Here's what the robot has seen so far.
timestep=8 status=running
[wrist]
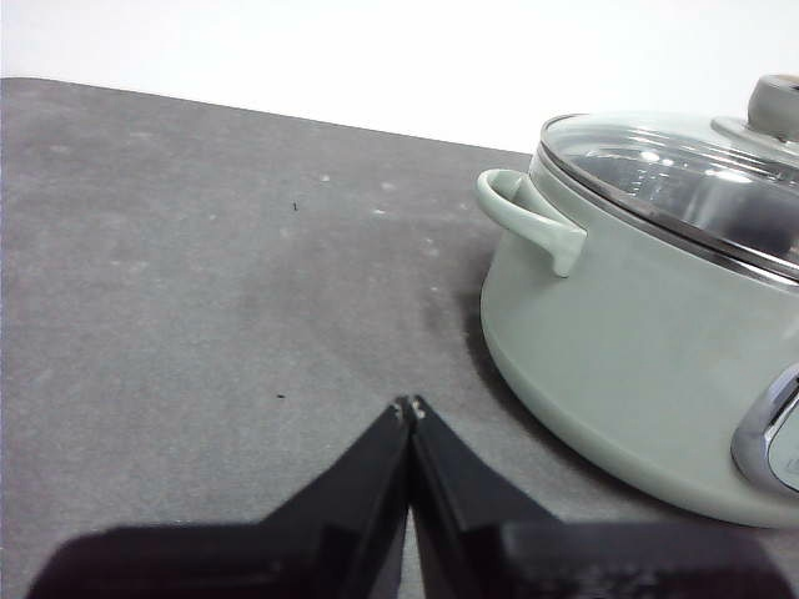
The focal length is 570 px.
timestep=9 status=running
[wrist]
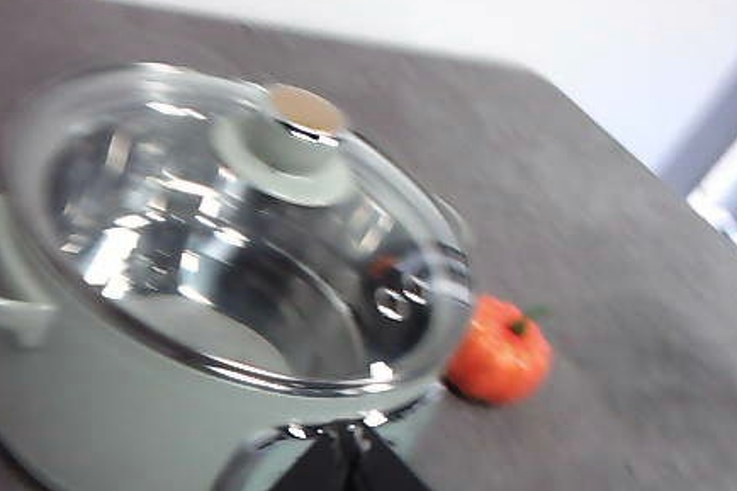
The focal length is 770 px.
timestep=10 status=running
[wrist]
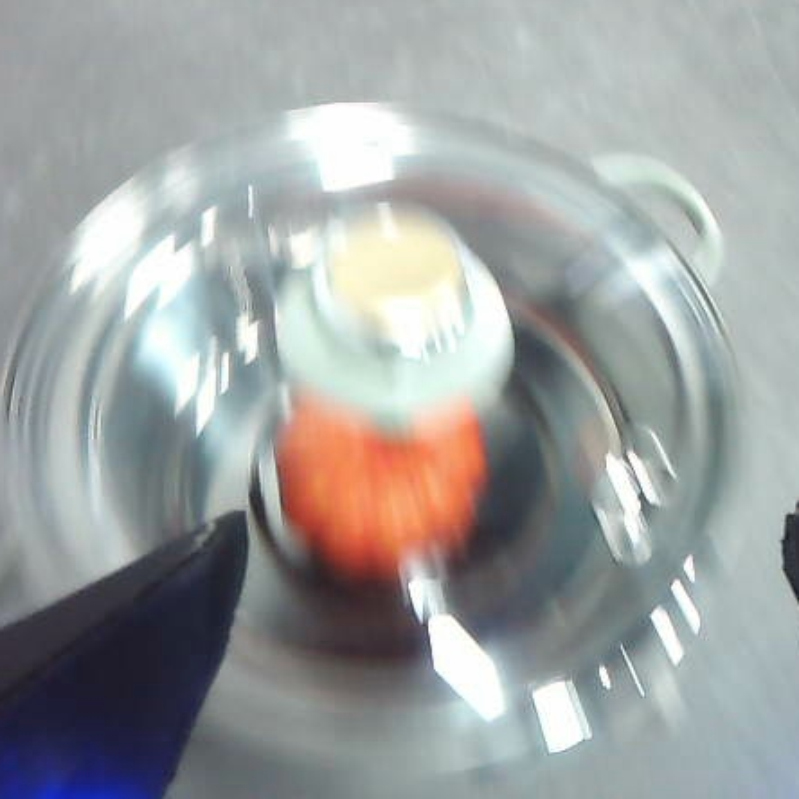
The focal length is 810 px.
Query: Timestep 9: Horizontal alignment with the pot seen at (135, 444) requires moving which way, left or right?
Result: The pot seen at (135, 444) is positioned to the gripper's left.
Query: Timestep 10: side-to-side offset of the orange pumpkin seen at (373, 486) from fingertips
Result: To line the gripper up with the orange pumpkin seen at (373, 486), it needs to move 5.4cm left.
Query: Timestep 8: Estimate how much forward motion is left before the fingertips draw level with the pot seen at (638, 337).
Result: The forward distance from the fingertips along the tool axis to the pot seen at (638, 337) is 11.0cm.
